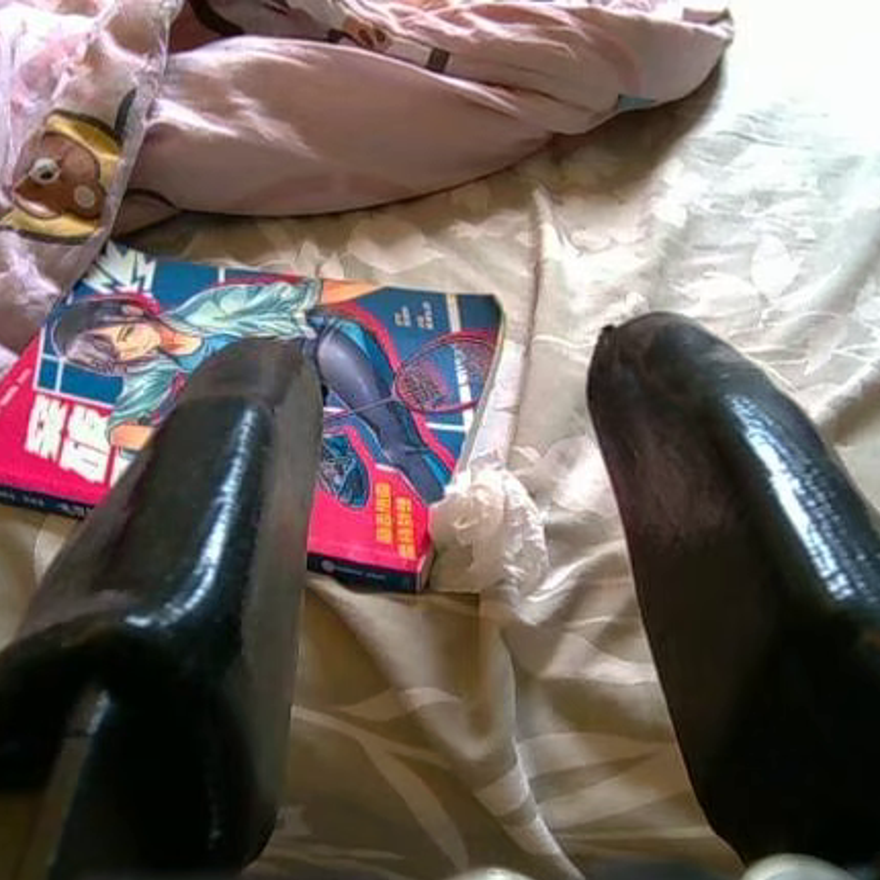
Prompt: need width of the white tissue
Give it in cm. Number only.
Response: 3.7

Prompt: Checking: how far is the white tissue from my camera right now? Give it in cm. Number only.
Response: 27.0

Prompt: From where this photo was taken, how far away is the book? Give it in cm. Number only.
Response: 32.4

